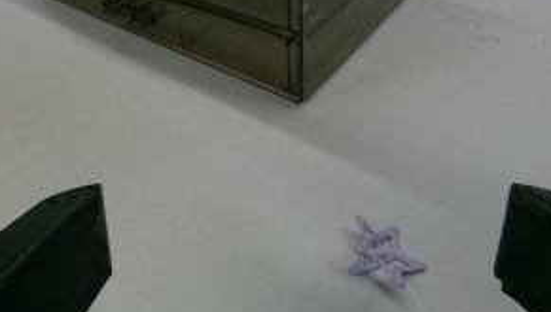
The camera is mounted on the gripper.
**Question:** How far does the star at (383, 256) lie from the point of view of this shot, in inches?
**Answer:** about 5.7 inches

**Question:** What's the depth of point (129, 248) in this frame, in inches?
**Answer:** about 6.1 inches

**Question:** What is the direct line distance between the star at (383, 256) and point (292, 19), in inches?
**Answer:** about 3.9 inches

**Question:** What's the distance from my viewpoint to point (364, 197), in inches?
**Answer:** about 6.4 inches

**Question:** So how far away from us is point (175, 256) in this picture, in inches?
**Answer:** about 5.9 inches

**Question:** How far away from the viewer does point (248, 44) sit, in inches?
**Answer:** about 7.7 inches

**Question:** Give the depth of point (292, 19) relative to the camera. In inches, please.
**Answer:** about 6.7 inches

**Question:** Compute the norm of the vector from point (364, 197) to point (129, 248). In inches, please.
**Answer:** about 3.7 inches

